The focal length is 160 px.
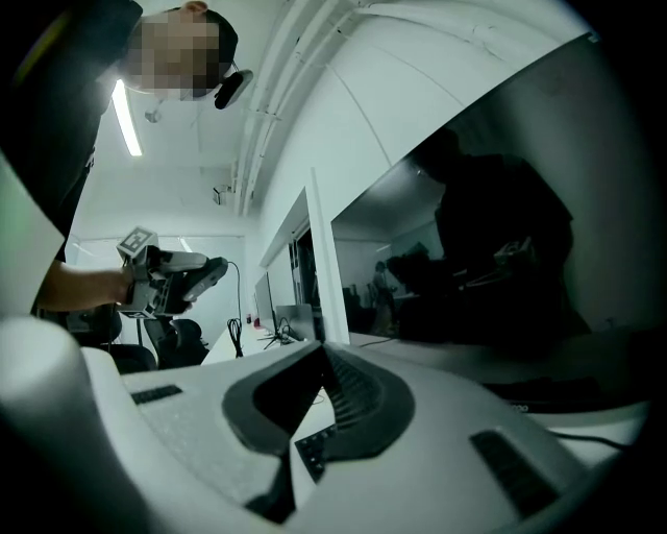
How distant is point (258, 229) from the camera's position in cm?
276.8

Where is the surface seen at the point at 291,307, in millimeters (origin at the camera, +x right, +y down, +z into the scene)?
(-245, 261, 1006)

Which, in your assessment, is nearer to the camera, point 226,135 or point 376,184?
point 376,184

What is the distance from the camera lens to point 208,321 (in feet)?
6.875

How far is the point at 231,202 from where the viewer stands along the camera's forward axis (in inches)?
98.23

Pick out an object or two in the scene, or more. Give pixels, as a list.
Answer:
- strip light (127, 120)

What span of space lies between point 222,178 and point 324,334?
3352mm

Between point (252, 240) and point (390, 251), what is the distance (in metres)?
2.894

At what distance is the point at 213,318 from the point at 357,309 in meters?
2.739

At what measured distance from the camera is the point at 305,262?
5.318 feet

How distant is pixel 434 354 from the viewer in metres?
0.173

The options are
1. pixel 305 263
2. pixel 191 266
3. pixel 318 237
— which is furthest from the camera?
pixel 305 263

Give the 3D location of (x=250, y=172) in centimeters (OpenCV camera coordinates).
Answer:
(-102.9, -125.3, 178.5)

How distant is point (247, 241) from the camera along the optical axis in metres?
2.640

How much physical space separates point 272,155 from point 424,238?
2398mm

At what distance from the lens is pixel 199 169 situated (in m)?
2.259

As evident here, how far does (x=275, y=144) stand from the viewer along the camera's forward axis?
1670 mm

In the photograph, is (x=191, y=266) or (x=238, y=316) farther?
(x=238, y=316)
